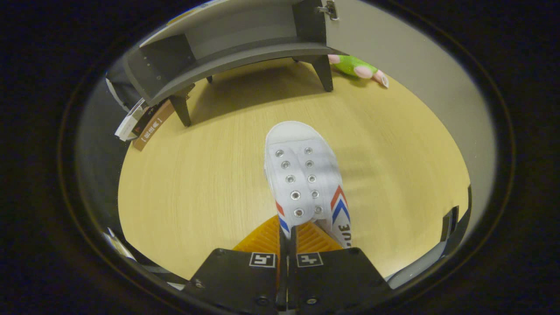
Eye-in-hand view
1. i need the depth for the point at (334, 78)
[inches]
11.6 in
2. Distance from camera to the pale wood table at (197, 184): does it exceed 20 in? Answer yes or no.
No
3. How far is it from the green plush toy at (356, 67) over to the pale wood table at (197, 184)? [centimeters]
44.1 cm
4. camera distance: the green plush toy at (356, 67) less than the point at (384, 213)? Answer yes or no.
No
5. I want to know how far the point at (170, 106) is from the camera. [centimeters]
32.6 cm
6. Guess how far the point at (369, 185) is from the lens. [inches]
6.7 in
